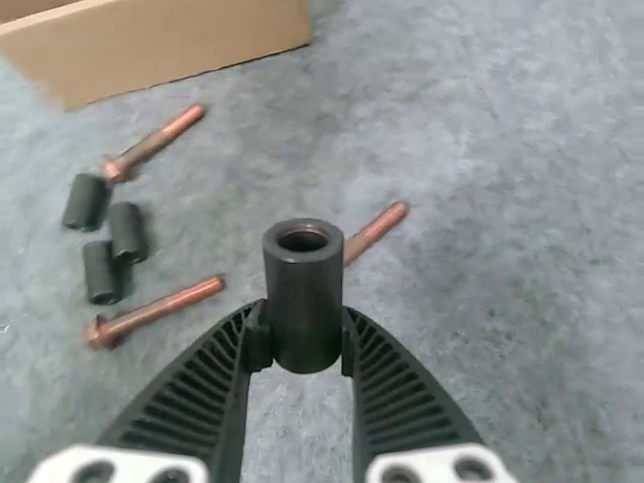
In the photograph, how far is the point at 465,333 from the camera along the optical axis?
0.718ft

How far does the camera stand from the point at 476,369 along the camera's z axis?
21.2cm

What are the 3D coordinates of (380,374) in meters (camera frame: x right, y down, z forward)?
(0.014, 0.031, 0.101)

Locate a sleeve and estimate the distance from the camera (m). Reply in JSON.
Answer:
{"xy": [303, 277], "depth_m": 0.107}

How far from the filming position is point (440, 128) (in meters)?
0.262

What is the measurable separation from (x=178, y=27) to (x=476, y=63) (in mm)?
179

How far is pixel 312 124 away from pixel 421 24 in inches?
3.81

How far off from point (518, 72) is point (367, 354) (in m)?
0.224

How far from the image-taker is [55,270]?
0.891 ft

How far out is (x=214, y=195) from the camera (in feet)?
0.895

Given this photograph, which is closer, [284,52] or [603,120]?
[603,120]

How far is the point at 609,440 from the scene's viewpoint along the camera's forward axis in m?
0.192

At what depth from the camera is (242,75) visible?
0.304 meters

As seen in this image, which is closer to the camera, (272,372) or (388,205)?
(272,372)

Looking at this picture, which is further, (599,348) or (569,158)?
(569,158)

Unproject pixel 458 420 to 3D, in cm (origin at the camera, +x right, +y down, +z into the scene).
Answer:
(2.6, 3.4, 8.6)

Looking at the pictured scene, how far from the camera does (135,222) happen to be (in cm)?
26.2

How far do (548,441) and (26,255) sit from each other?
0.977 ft
